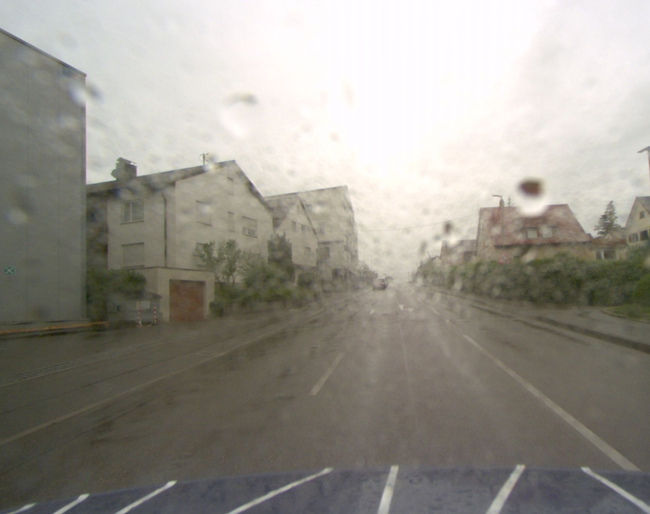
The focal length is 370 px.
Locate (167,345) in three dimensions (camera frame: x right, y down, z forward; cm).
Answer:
(-441, 259, 1179)

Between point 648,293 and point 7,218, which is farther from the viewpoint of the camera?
point 7,218

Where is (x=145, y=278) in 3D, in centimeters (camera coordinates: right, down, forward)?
(-832, 113, 1995)

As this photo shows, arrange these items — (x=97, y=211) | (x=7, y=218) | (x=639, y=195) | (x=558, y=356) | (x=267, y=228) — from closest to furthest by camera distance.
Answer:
(x=558, y=356) → (x=7, y=218) → (x=97, y=211) → (x=267, y=228) → (x=639, y=195)

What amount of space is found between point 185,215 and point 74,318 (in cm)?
948

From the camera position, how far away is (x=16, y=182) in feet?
52.8

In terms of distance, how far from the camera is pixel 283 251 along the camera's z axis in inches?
1205

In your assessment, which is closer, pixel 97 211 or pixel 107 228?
pixel 107 228

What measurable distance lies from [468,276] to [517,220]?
1435cm

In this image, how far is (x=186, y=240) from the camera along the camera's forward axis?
2484cm

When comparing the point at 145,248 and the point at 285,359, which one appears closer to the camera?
the point at 285,359

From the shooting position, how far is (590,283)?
16.5 meters

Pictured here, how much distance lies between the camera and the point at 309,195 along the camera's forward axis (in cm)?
6055

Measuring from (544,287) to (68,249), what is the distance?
21.5m

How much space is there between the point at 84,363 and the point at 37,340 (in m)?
6.99

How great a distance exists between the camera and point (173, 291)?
20656mm

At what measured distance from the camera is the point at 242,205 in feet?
99.5

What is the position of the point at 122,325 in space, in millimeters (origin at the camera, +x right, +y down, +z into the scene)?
(-7775, 2792, 16513)

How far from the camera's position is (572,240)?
35.7m

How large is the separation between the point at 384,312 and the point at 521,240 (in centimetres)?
2698

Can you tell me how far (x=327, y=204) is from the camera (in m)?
59.0

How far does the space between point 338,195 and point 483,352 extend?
52.1 m

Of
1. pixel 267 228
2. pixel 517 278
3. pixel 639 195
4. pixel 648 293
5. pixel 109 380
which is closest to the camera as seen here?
pixel 109 380
